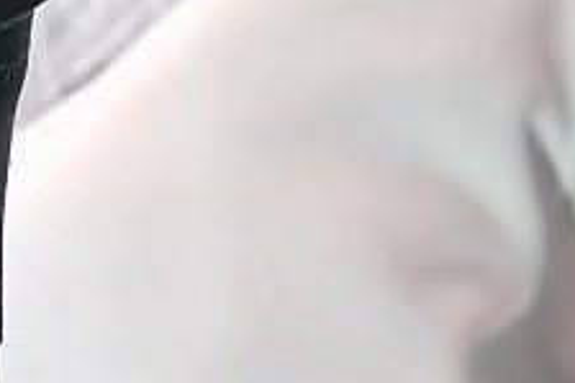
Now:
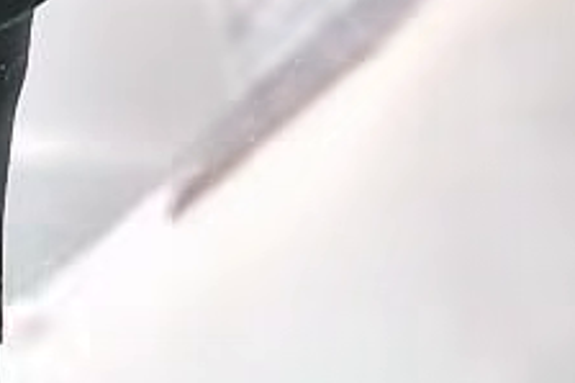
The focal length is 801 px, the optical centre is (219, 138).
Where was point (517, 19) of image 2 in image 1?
[236, 36]
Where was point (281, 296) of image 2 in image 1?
out of view
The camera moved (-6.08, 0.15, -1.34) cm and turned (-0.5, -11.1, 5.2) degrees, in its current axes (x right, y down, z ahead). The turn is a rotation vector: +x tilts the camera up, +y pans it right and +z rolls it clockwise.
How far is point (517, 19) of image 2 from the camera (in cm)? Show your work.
In image 1: (236, 36)
Lens distortion: small
With the camera's turn undone = (236, 36) rotated by (0.5, 11.1, -5.2) degrees = (384, 18)
Shift in x = 384 − 517 = -133 px
Pixels from centre = 384 − 219 = 165 px
Depth = (focal length × move right − pixels from centre × move ahead) / shift = (801 × (-6.08) − 165 × (-1.34)) / (-133) = (-4870.08 − (-221.1)) / (-133) = -4648.98 / (-133) = 35.0 cm
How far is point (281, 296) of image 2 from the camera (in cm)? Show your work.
In image 1: out of view, so can't triangulate
Depth by eye ≈ 38.9 cm
